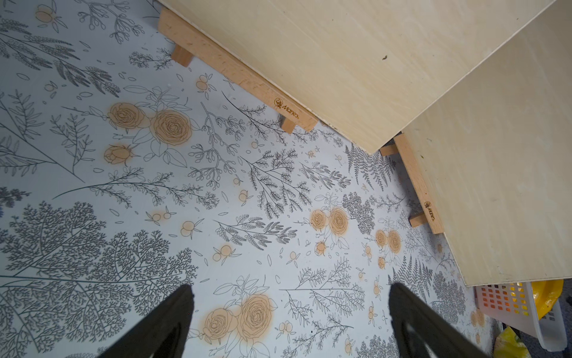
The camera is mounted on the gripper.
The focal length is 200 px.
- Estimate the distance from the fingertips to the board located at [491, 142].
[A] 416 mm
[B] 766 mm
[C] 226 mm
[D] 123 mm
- A
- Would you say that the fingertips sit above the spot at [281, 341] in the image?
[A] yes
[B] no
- A
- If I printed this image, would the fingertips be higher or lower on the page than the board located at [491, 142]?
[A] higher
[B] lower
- B
